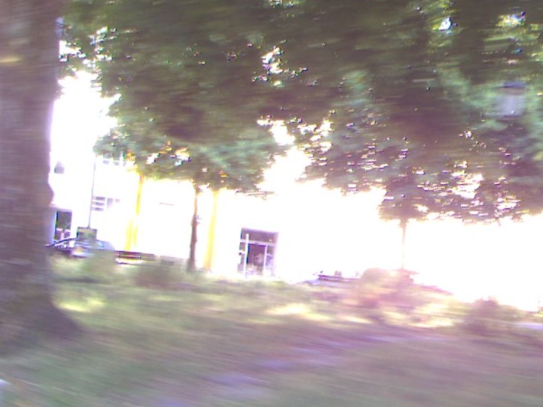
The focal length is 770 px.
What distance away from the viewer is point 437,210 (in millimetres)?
23001

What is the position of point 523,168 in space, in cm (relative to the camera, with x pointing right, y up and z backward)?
(754, 103, -2229)

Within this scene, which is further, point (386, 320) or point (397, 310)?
point (397, 310)

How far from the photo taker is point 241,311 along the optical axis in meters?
10.1

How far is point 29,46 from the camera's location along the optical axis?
298 inches

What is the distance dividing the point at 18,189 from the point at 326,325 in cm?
380

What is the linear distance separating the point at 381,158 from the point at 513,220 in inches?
182

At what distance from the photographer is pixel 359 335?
8829 mm

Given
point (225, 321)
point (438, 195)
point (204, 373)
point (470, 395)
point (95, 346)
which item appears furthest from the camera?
point (438, 195)

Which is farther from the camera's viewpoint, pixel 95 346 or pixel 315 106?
pixel 315 106

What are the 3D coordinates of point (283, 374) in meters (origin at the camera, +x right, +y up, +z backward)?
(0.12, -1.53, -7.08)

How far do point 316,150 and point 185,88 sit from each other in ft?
49.1

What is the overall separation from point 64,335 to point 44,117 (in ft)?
6.40

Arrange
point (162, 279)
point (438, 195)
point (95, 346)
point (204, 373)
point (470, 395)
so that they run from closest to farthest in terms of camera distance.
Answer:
1. point (470, 395)
2. point (204, 373)
3. point (95, 346)
4. point (162, 279)
5. point (438, 195)

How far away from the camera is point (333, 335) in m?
8.67

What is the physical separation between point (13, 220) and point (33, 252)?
324 mm

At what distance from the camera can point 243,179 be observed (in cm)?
2201

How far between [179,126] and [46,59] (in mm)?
4428

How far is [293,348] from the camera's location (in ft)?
26.3

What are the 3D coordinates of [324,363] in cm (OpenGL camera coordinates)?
(51, -148, -732)

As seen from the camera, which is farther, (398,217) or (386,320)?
(398,217)

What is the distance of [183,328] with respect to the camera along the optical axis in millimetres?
8889

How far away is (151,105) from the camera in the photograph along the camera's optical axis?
1149cm
